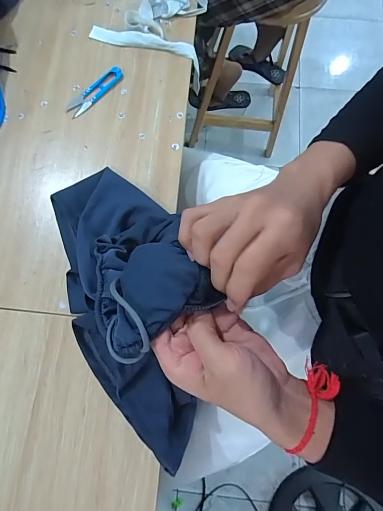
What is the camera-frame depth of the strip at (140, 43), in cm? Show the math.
Edge pixels: (92, 26), (199, 80)
Actual size across the line of sight ≈ 22.8 cm
Apparent size = √((199 − 92)² + (80 − 26)²) = 120 px
Focal length ≈ 340 px
Distance = focal length × actual size ÷ apparent size = 340 × 22.8 ÷ 120 = 64.6 cm
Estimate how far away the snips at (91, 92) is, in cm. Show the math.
Edge pixels: (66, 112), (119, 67)
Actual size across the line of sight ≈ 11.9 cm
Apparent size = √((119 − 66)² + (112 − 67)²) = 70 px
Distance = focal length × actual size ÷ apparent size = 340 × 11.9 ÷ 70 = 57.8 cm
